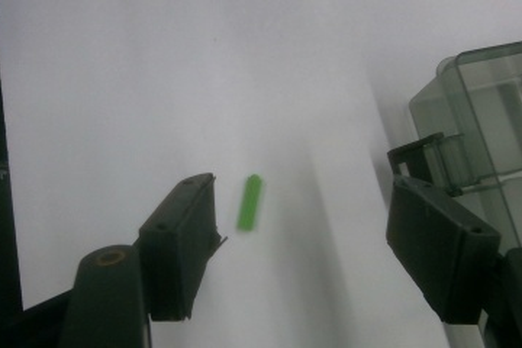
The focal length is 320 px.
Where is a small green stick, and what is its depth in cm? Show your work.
Location: (250, 202)
Edges: (245, 231), (254, 174)
Apparent span = √((254 − 245)² + (231 − 174)²) = 58 px
Real span ≈ 2.6 cm
Depth = focal length × real span / apparent span = 320 × 2.6 / 58 = 14.3 cm
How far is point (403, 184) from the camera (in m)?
0.089
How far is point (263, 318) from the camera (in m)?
0.137
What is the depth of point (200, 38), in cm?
15.7
